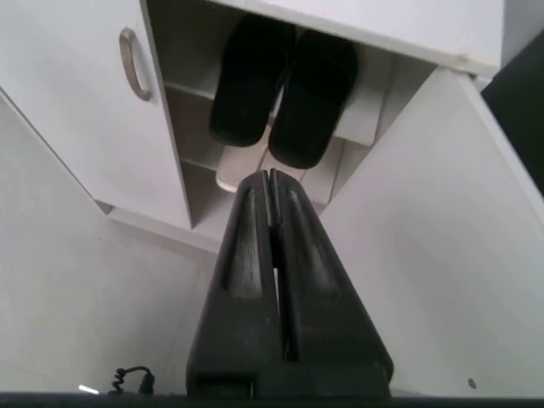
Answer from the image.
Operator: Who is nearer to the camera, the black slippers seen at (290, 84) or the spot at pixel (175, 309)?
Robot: The black slippers seen at (290, 84)
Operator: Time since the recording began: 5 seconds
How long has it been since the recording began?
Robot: 5 seconds
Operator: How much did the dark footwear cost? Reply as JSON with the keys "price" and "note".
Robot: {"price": null, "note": "The photo can't show what the footwear cost, so I can't tell."}
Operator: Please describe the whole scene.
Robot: A black two-fingered gripper points toward an open white cabinet standing on a pale floor. Inside the cabinet, a pair of black slippers rests on a shelf, with lighter footwear partly visible beneath them. One of the cabinet doors has a curved metal handle.
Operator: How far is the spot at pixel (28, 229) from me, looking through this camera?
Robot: About 105.6 cm
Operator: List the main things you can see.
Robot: Gripper, white cabinet, black slippers, lighter footwear, door handle, floor
